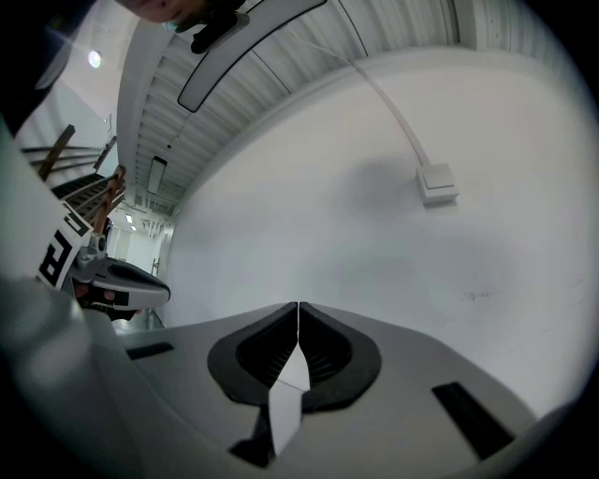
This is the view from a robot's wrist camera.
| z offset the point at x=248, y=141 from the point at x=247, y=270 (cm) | 42.3 |
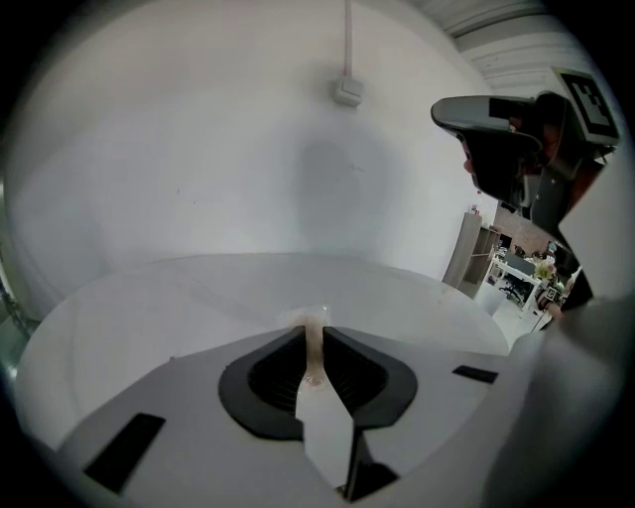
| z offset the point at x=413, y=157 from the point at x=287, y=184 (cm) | 7.2 |
